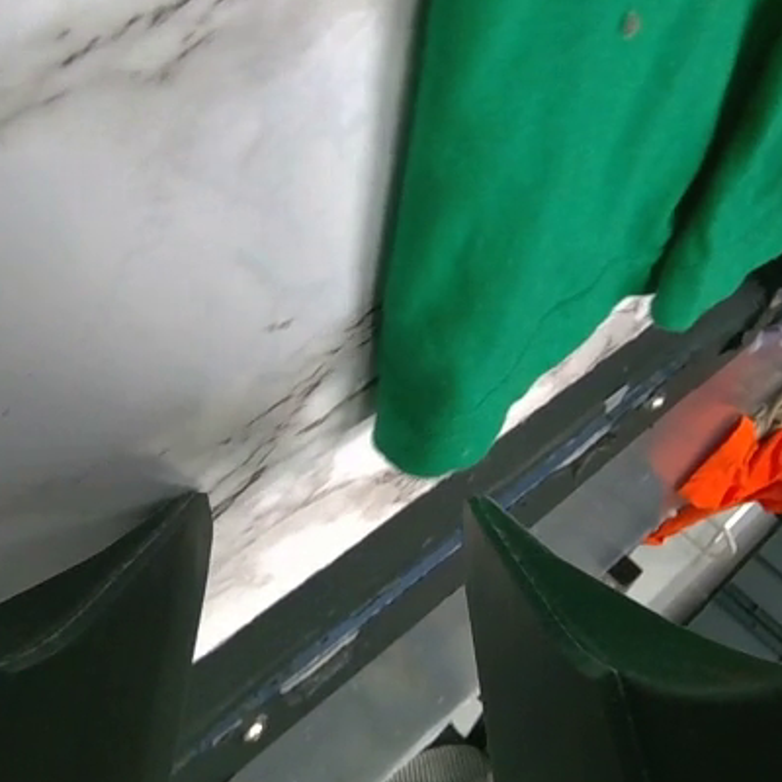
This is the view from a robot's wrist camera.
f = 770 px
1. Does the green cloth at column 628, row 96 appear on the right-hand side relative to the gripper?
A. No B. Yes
B. Yes
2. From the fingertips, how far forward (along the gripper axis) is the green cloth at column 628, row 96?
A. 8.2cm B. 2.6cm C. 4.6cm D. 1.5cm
C. 4.6cm
